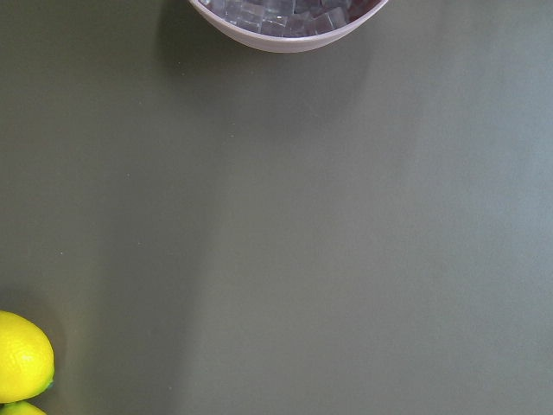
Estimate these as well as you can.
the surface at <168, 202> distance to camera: 14.9 inches
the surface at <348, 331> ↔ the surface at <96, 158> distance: 11.5 inches
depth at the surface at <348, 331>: 15.3 inches
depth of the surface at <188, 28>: 15.0 inches
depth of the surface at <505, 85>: 15.7 inches
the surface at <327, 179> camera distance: 15.3 inches
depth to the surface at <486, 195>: 15.6 inches
